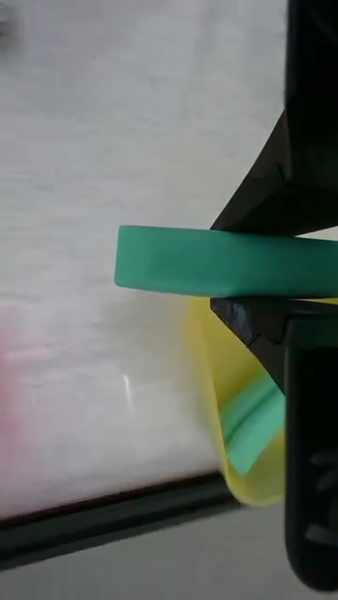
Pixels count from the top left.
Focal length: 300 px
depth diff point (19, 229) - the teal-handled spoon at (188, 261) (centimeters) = 13.4
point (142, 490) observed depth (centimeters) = 21.5
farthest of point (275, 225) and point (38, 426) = point (38, 426)
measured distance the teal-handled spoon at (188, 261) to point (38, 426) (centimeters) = 18.7
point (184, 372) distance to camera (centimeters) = 22.6
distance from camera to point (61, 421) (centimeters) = 21.1
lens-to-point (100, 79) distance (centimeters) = 23.3
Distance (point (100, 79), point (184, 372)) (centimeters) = 23.4
